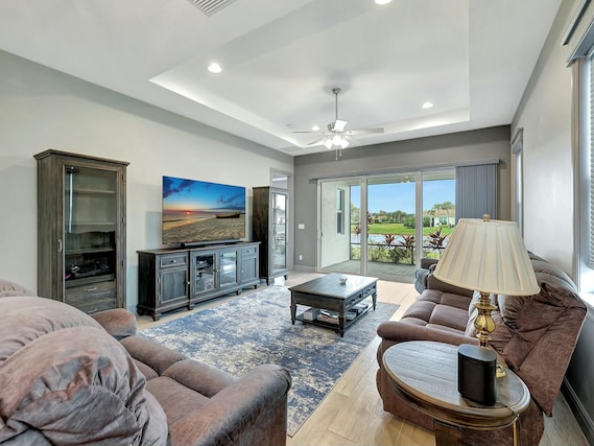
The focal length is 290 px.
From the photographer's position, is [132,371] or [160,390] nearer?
[132,371]

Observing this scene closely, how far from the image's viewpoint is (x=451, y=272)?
126cm

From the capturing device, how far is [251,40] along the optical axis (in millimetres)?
2851

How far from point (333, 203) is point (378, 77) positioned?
349 centimetres

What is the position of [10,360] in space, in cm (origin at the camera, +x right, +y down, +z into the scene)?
(-62, 30, 62)

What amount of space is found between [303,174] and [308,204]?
73cm

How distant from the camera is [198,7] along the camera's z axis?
2158 mm

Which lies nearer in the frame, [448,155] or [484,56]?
[484,56]

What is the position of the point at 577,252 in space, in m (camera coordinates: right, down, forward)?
(1.81, 0.19, 1.89)

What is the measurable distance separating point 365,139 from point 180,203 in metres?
3.67

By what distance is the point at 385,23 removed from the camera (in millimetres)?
2640

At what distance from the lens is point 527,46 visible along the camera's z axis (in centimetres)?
265

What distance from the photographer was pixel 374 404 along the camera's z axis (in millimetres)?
2029

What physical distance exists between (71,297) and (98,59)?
243cm

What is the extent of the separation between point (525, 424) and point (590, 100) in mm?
1981

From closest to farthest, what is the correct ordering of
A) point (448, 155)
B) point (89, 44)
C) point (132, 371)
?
point (132, 371)
point (89, 44)
point (448, 155)

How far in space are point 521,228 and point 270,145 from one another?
4540 millimetres

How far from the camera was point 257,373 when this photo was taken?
1.21 m

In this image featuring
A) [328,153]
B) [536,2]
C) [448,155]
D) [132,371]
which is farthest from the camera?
[328,153]

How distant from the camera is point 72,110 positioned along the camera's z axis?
10.7 ft

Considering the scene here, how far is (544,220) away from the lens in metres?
2.68

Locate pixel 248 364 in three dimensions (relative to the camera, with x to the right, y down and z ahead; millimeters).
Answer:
(-424, 1237, 2530)

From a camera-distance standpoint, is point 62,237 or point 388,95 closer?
point 62,237
